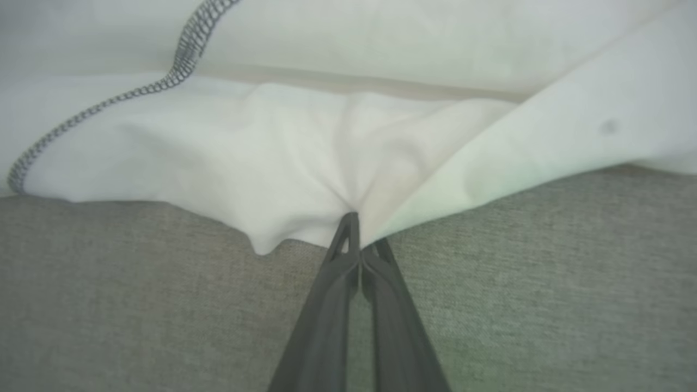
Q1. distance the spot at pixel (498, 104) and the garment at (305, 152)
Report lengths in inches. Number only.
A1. 2.8

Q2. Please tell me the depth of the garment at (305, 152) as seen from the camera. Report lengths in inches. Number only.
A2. 4.0

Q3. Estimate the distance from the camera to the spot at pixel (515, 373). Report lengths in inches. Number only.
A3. 3.6

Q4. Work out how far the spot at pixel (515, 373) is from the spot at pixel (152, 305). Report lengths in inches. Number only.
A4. 5.5

